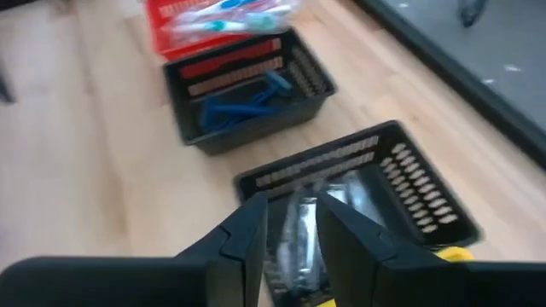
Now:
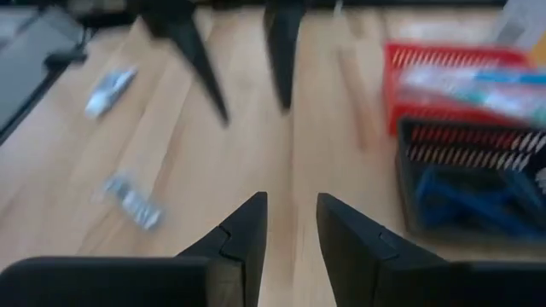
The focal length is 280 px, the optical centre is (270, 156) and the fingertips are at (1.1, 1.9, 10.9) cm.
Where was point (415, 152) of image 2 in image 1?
[195, 87]
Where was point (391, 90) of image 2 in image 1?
[165, 42]
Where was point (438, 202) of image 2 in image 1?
[220, 118]
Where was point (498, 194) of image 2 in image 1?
[264, 93]
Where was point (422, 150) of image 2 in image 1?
[197, 83]
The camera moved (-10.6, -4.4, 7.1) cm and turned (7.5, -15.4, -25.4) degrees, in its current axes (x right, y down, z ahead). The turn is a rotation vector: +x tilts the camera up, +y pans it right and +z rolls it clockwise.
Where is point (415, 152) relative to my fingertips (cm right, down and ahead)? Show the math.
Same point in image 1: (195, 87)
Lens distortion: small
Corrected for the turn = (195, 87) rotated by (-7.5, 15.4, 25.4) degrees = (298, 117)
Parallax in x = 298 - 415 = -117 px
Pixels from centre = 298 - 270 = 28 px
Depth = (focal length * move right - pixels from centre * move ahead) / parallax = (280 * (-10.6) - 28 * 7.1) / (-117) = (-2968 - 198.8) / (-117) = -3166.8 / (-117) = 27.1 cm
Right of the camera ≈ 14.2 cm
Down from the camera ≈ -0.4 cm
Offset = (right, down, depth) - fingertips = (14.2, -0.4, 27.1) - (1.1, 1.9, 10.9) = (13.1, -2.3, 16.2) cm
Would the fingertips close on that exact spot? no
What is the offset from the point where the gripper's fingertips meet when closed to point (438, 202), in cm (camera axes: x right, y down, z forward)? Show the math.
Same point in image 1: (220, 118)
Lens distortion: small
Corrected for the turn = (220, 118) rotated by (-7.5, 15.4, 25.4) degrees = (306, 153)
Parallax in x = 306 - 438 = -132 px
Pixels from centre = 306 - 270 = 36 px
Depth = (focal length * move right - pixels from centre * move ahead) / parallax = (280 * (-10.6) - 36 * 7.1) / (-132) = (-2968 - 255.6) / (-132) = -3223.6 / (-132) = 24.4 cm
Right of the camera ≈ 14.8 cm
Down from the camera ≈ 4.1 cm
Offset = (right, down, depth) - fingertips = (14.8, 4.1, 24.4) - (1.1, 1.9, 10.9) = (13.7, 2.2, 13.5) cm
Would the fingertips close on that exact spot? no
